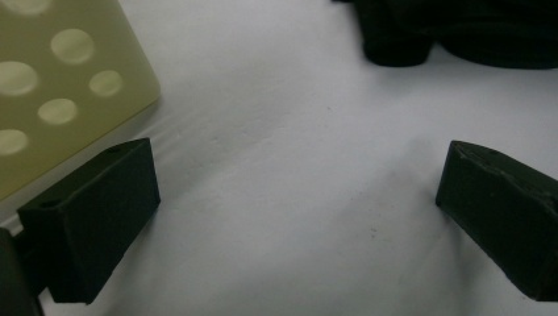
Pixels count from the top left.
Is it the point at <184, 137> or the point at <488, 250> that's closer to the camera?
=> point at <488, 250>
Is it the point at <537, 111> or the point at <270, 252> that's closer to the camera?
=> point at <270, 252>
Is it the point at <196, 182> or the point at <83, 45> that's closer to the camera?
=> point at <83, 45>
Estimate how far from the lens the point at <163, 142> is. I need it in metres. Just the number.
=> 0.103
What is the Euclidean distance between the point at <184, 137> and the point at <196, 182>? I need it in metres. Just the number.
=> 0.018
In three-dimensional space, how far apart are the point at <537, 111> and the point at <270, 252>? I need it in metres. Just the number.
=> 0.118
